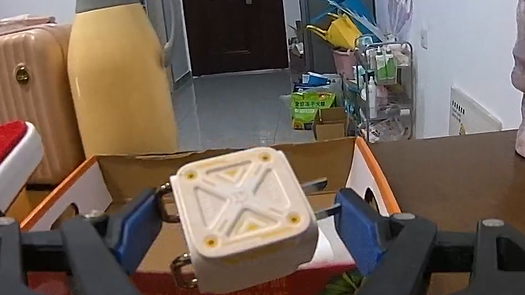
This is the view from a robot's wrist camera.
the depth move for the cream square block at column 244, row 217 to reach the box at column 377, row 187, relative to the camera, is farther
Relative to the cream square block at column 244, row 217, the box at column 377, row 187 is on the right in the image.
